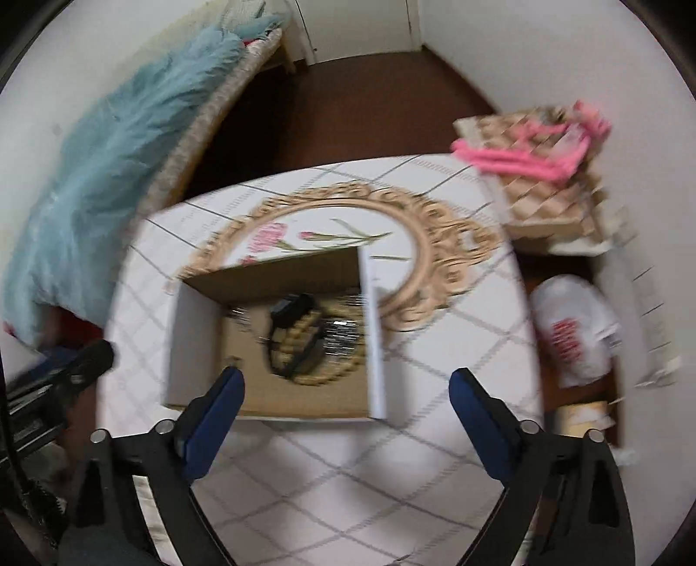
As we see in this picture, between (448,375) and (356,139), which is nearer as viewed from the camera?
(448,375)

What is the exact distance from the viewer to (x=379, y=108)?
1096mm

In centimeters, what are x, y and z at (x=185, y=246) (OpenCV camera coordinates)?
(-23.0, -7.2, 33.3)

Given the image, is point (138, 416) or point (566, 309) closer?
point (138, 416)

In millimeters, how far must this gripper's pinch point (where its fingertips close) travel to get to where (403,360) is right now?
108

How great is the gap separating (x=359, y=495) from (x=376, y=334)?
14.8 cm

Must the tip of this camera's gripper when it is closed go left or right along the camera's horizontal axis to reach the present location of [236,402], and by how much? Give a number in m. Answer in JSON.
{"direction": "left", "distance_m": 0.048}

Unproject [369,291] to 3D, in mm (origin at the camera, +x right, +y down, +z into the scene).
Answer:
(16, -3, 176)

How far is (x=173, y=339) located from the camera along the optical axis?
200 millimetres

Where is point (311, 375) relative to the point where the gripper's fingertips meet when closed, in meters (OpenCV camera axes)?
(-0.031, 0.033, 0.099)

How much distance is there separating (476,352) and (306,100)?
1632mm

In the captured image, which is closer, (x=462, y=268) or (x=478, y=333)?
(x=478, y=333)

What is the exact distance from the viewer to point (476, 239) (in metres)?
0.253

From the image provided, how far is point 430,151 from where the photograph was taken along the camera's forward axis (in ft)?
3.015

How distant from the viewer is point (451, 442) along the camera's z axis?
0.189 meters

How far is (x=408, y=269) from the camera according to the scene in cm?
25.5

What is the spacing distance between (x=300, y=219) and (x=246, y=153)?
3.691ft

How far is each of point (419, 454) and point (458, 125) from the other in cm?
88.6

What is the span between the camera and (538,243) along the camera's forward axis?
1.689 feet

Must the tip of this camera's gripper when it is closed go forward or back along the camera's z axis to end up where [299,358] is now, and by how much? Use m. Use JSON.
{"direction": "forward", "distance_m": 0.091}

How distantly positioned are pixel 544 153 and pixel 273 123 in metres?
1.299

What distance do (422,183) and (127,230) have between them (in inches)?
20.80

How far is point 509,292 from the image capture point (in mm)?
226

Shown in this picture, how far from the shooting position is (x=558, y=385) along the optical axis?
52.2cm

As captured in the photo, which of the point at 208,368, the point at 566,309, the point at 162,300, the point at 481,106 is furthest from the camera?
the point at 481,106

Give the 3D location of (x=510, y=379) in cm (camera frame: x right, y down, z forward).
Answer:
(14.6, 7.4, 19.7)

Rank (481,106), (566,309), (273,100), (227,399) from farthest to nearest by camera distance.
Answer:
(273,100), (481,106), (566,309), (227,399)
